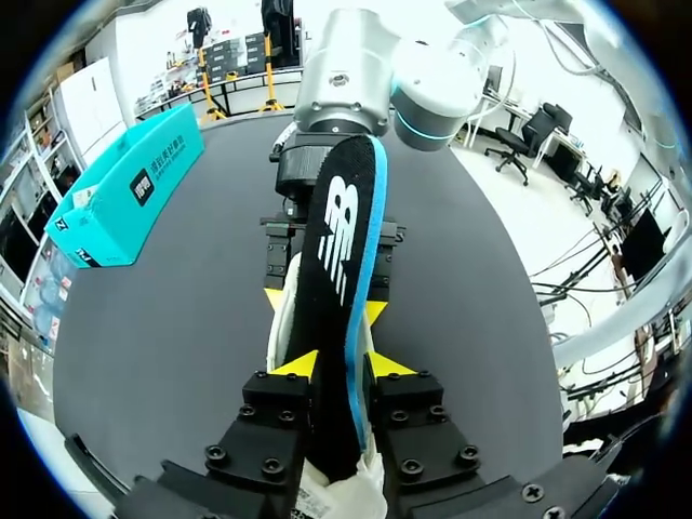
Q1. distance from camera to the spot at <403, 294>?
A1. 28 cm

Q2. please estimate depth for the spot at <386, 336>
A2. 25 cm

Q3. the spot at <330, 123> vs the spot at <513, 156>, which is further away
A3. The spot at <513, 156>

Q4. Quick sanity check: the spot at <325, 258> more than 20 cm out from the camera?
A4. No

Q5. Compute the depth of the spot at <204, 331> in camera coordinates.
A5. 24 cm

